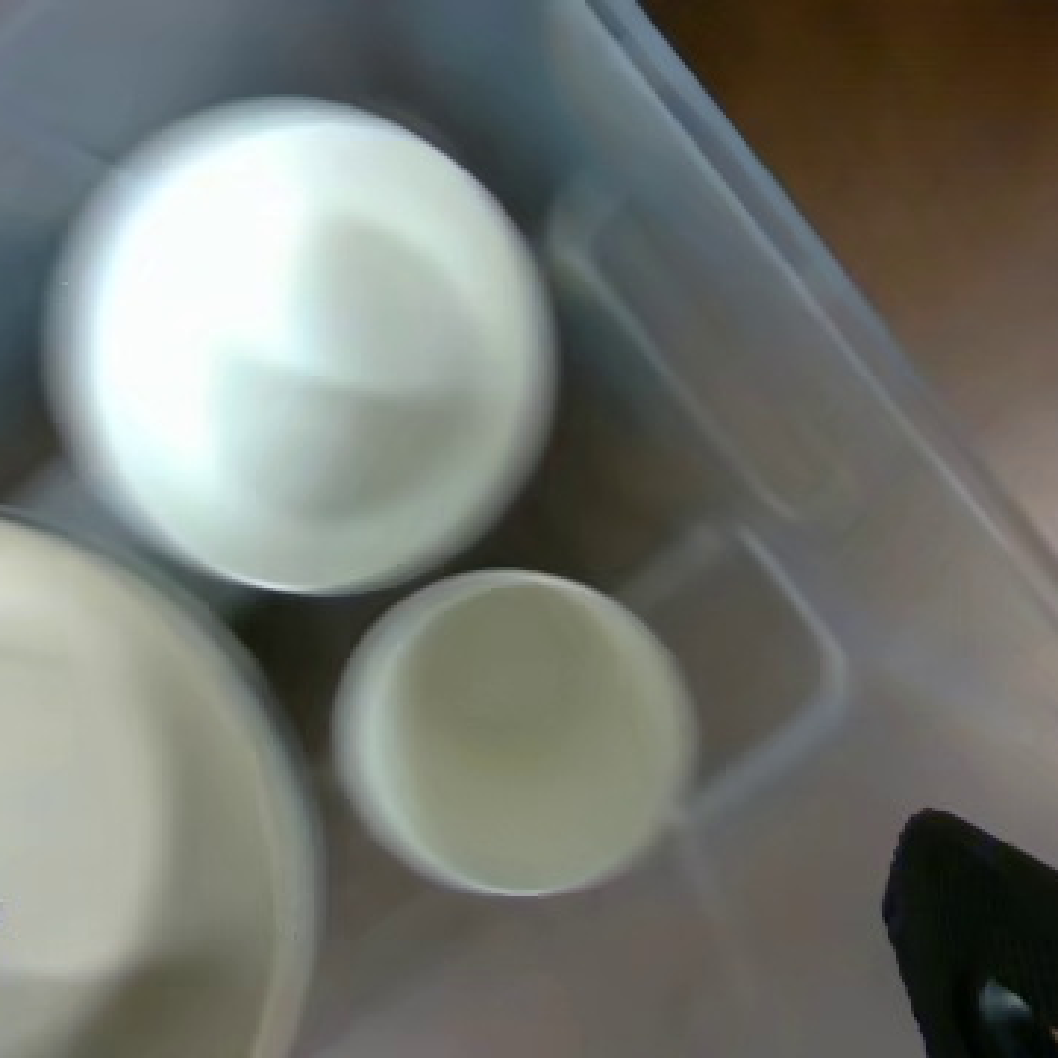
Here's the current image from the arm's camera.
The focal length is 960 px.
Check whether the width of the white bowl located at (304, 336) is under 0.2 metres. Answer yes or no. Yes
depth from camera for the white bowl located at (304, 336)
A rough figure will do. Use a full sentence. In this image, the depth of the white bowl located at (304, 336) is roughly 28 centimetres.
